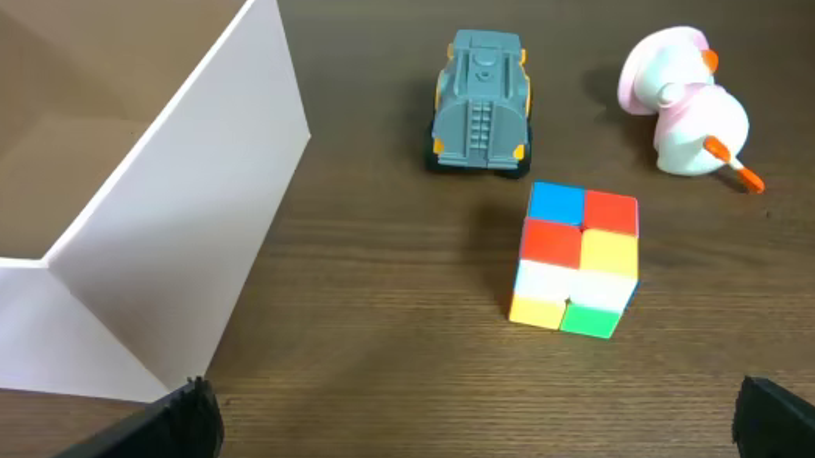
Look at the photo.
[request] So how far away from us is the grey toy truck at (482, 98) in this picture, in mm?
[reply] That's 261 millimetres.
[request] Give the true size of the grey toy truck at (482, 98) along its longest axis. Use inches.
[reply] Maybe 3.1 inches.
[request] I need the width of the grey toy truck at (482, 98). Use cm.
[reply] Just about 5.1 centimetres.
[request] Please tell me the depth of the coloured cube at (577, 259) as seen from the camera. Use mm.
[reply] Maybe 210 millimetres.
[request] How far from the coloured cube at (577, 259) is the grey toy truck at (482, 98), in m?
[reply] I'd say 0.101 metres.
